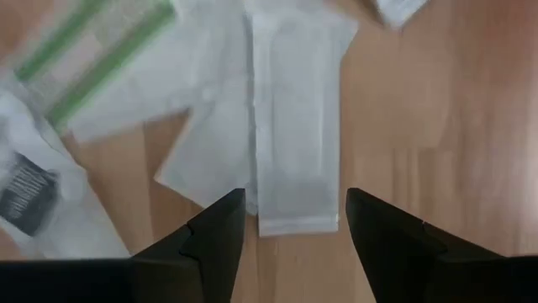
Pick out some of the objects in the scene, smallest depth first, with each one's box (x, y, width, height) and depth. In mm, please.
1. white packet with green stripes: [8, 0, 168, 129]; 108 mm
2. white paper packet: [68, 0, 179, 142]; 110 mm
3. white paper packet: [248, 1, 110, 236]; 112 mm
4. white paper packet: [0, 88, 129, 170]; 114 mm
5. white paper packet: [156, 78, 97, 130]; 115 mm

